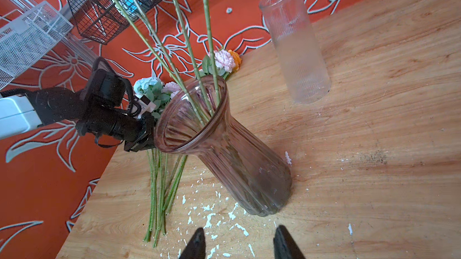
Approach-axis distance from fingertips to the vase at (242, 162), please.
Measured along the approach axis, the fingertips are short of the vase at (242, 162) by 130 millimetres.
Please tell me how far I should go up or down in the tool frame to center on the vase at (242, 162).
For the arm to point straight at the vase at (242, 162), its up/down shift in the end effector's frame is 54 millimetres down.
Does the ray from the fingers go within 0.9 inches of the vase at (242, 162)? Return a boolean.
false
